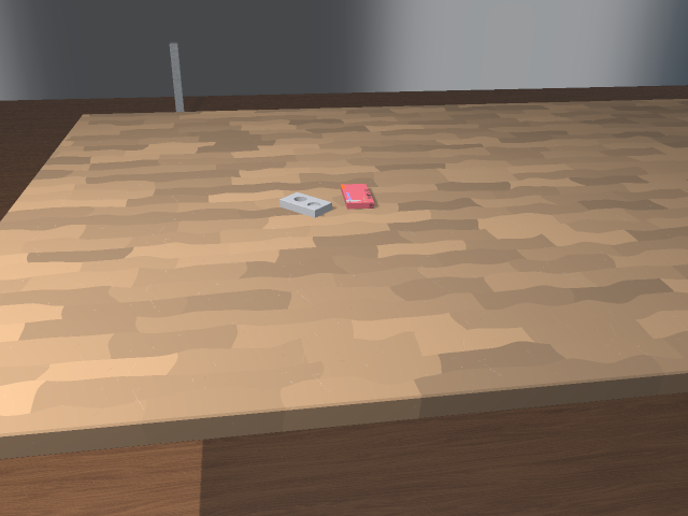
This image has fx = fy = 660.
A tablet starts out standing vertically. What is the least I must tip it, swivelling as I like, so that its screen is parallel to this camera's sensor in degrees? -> about 26 deg
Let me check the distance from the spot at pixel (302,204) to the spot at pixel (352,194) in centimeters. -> about 10 cm
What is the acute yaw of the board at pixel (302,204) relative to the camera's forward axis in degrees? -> about 53 deg
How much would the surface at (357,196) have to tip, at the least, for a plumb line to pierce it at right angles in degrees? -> about 0 deg
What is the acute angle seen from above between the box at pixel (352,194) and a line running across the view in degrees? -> about 83 deg
